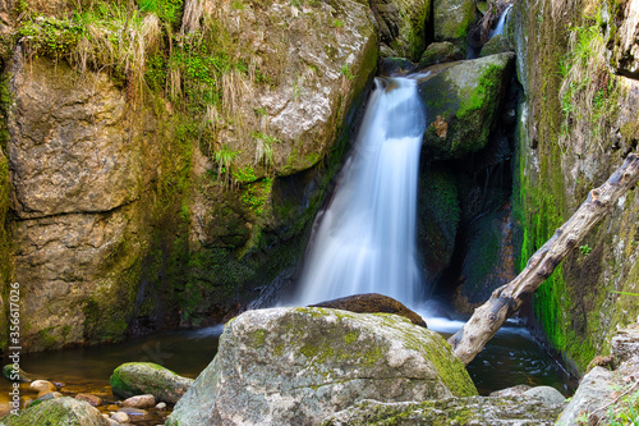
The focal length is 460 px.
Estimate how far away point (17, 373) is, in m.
3.83
